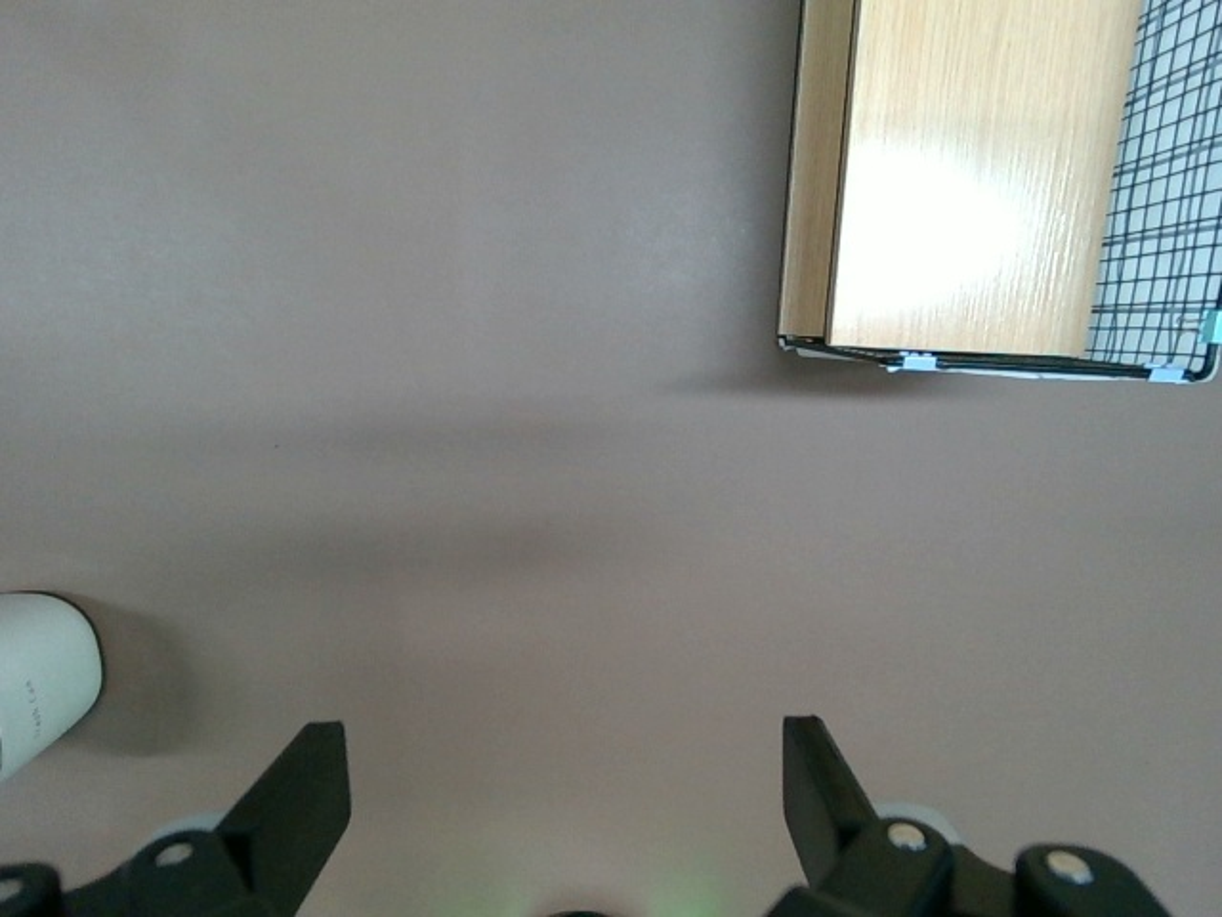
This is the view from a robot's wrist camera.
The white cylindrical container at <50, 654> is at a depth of 58.8 cm.
